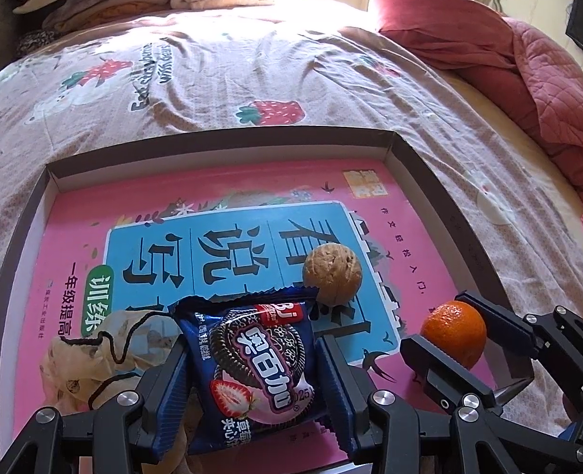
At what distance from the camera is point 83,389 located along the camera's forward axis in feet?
0.27

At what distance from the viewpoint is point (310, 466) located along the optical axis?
0.346 feet

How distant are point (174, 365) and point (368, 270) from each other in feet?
0.43

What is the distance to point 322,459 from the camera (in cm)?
10.8

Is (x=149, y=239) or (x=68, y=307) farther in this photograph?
(x=149, y=239)

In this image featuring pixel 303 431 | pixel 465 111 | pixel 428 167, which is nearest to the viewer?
pixel 303 431

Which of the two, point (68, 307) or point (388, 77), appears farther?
point (388, 77)

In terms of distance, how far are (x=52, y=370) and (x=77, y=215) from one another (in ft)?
0.44

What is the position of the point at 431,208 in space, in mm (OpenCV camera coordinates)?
(111, -24, 214)

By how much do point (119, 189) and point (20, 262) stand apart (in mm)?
94

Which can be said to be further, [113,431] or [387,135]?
[387,135]

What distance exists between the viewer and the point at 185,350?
97 mm

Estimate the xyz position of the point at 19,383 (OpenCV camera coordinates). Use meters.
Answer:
(-0.153, 0.080, 0.095)

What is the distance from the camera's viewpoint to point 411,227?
208 millimetres

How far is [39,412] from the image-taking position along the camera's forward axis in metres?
0.05

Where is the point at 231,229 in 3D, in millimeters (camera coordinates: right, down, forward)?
(-38, -5, 185)

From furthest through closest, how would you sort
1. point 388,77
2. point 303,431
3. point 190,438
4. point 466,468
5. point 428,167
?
point 388,77, point 428,167, point 303,431, point 190,438, point 466,468

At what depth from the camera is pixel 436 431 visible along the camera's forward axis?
6.3 cm

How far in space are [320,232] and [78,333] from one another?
0.536ft

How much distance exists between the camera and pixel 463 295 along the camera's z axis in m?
0.14

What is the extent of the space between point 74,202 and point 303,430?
0.22 meters

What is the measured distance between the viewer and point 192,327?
0.334 feet

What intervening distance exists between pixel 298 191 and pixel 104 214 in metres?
0.14
